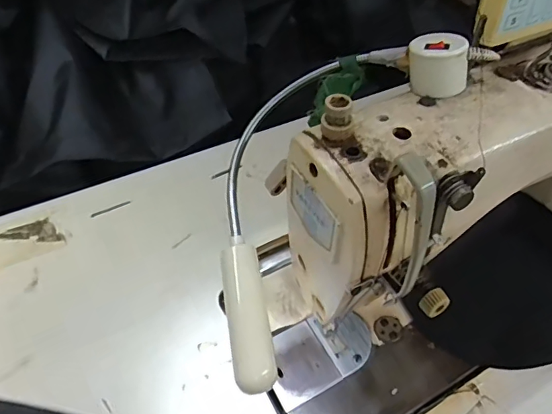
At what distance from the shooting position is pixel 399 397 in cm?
41.0

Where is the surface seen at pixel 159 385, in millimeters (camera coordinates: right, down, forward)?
(-92, 144, 425)

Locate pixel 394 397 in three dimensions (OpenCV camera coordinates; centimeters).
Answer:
(9.9, 15.7, 41.1)

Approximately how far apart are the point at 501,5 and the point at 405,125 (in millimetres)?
120

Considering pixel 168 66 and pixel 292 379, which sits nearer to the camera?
pixel 292 379

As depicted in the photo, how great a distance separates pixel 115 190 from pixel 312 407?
0.33m

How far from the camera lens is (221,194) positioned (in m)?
0.57

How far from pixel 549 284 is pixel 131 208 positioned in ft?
1.46

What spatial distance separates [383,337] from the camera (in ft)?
1.47

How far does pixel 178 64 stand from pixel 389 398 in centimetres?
50.3

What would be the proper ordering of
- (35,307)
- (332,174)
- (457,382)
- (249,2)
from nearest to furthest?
(332,174), (457,382), (35,307), (249,2)

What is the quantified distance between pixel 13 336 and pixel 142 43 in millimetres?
383

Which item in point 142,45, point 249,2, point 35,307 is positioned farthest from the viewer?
point 249,2

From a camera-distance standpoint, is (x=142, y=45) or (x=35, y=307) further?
(x=142, y=45)

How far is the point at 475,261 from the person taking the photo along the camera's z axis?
520 mm

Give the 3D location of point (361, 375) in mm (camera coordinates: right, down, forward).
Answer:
(74, 143, 425)

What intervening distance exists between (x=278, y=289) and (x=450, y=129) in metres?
0.26

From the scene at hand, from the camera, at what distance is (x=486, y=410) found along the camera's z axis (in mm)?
398

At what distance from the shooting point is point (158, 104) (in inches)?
26.00

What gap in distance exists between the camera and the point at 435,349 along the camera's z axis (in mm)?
436

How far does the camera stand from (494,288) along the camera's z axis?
1.679 ft

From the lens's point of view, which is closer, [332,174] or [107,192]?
[332,174]

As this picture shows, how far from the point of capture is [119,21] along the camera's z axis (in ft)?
2.20
